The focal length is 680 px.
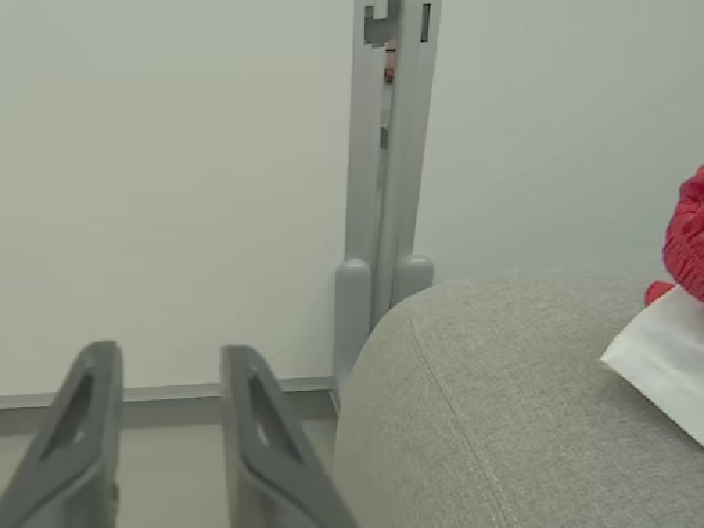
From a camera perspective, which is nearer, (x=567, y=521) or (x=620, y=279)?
(x=567, y=521)

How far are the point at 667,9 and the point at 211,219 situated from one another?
18.84 inches

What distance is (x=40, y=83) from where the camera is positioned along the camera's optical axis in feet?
2.08

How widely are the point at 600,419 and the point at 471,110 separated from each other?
0.45 meters

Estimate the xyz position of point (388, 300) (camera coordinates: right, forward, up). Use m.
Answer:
(0.039, 0.824, -0.043)

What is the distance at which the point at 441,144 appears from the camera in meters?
0.77

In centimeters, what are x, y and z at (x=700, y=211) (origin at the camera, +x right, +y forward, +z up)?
(14.2, 33.8, 2.1)

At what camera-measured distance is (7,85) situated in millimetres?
627

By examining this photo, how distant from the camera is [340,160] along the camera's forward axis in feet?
2.45

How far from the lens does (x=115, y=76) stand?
2.142ft

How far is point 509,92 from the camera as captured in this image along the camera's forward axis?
0.76 m

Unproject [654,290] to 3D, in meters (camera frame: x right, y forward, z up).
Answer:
(0.151, 0.408, -0.015)

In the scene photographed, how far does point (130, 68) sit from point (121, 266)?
21.7 cm

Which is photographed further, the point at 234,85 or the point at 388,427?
the point at 234,85

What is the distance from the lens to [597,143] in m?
0.81

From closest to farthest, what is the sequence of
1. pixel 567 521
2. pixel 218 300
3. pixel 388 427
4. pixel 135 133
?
1. pixel 567 521
2. pixel 388 427
3. pixel 135 133
4. pixel 218 300

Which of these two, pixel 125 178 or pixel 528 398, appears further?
pixel 125 178

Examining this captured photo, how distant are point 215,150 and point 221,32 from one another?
116mm

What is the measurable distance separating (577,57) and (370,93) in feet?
0.66

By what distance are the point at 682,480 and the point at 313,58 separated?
1.641ft

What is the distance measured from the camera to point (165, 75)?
665 mm

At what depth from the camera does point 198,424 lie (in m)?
0.85

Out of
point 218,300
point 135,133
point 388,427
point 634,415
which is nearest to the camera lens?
point 634,415
